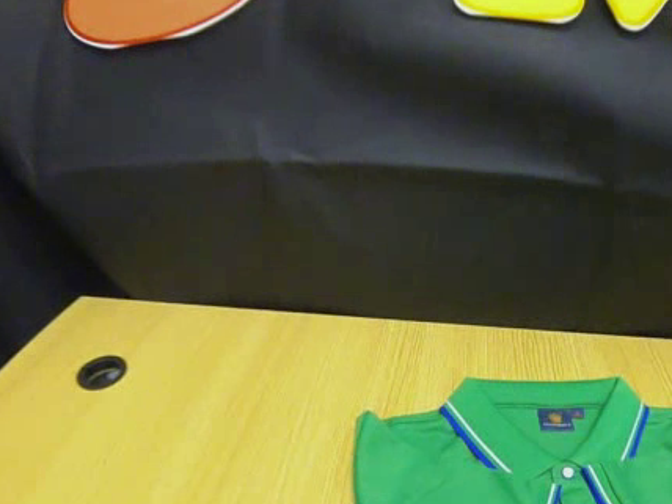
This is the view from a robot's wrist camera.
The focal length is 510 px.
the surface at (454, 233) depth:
440 millimeters
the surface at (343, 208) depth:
457 millimeters
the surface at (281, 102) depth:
438 millimeters
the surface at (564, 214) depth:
406 millimeters
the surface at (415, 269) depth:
465 millimeters
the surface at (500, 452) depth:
277 millimeters
